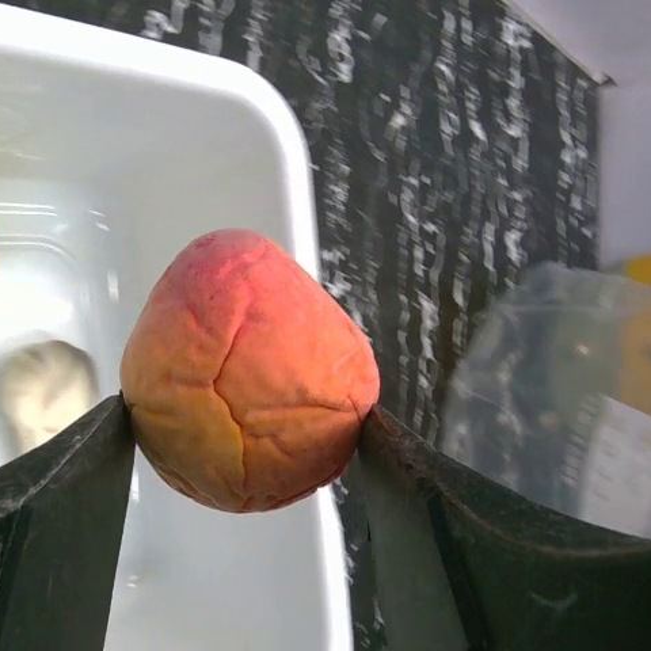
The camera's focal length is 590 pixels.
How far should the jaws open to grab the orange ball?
roughly 5.8 centimetres
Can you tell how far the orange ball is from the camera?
roughly 11.7 centimetres
